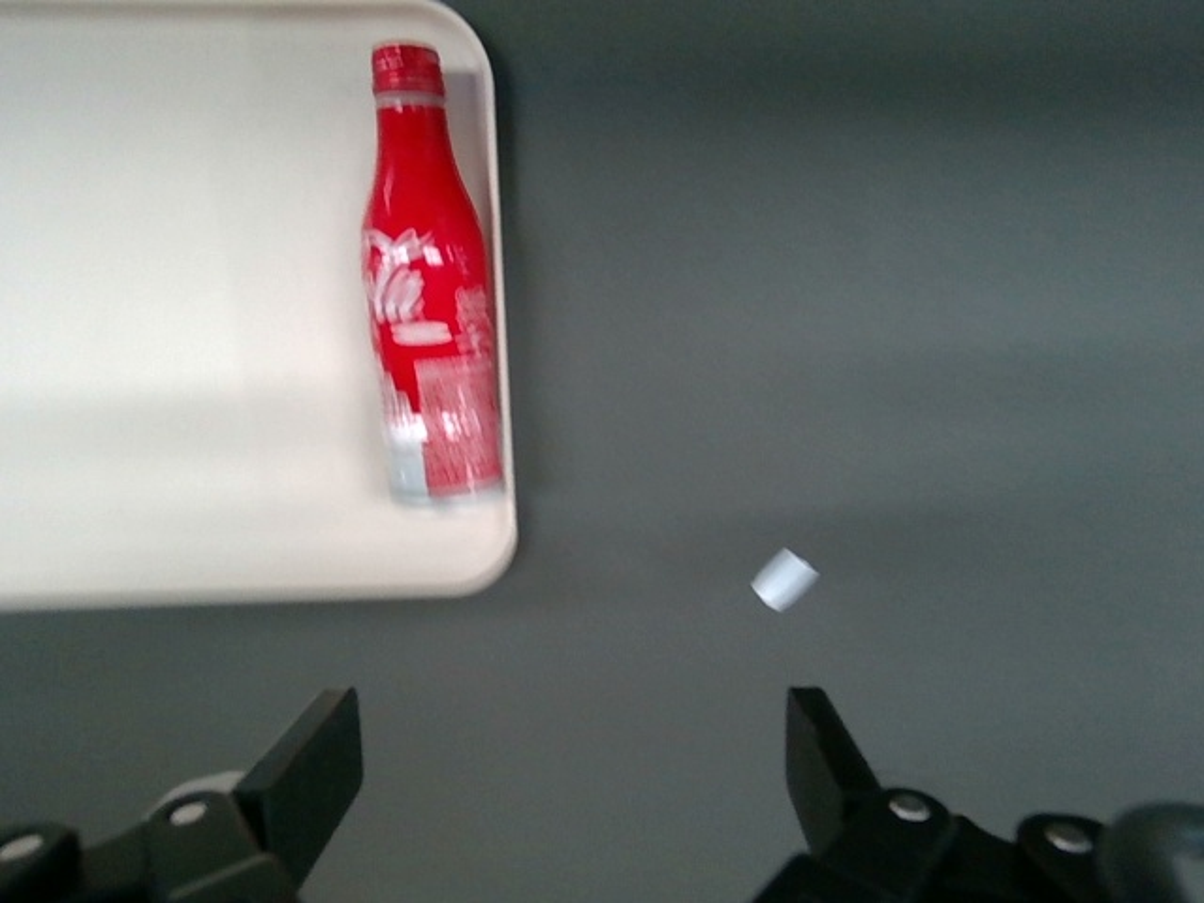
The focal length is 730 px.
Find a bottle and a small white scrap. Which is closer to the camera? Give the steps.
Bottle: at (424, 243), depth ≈ 30.5 cm
Small white scrap: at (787, 574), depth ≈ 38.4 cm
Compare the depths: 30.5 < 38.4
Closer to the camera: bottle
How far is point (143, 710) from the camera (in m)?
0.376
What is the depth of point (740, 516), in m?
0.375
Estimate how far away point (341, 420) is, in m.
0.350
